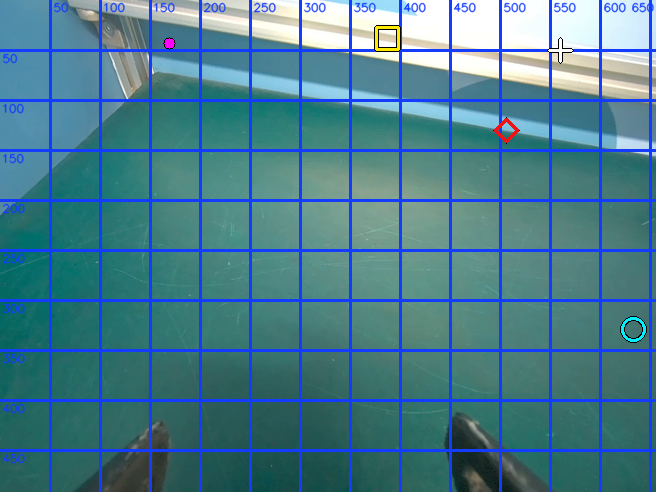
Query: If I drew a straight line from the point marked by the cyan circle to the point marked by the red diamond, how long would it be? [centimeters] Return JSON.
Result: {"value_cm": 25.0}
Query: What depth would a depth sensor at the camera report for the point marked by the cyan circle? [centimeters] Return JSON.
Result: {"value_cm": 21.9}
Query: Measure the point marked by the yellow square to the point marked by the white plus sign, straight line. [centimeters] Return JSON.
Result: {"value_cm": 16.3}
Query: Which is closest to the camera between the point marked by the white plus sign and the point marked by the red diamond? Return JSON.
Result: {"value": "point marked by the white plus sign"}
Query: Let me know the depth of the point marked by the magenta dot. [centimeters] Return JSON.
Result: {"value_cm": 33.3}
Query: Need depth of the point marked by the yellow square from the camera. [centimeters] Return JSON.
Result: {"value_cm": 29.2}
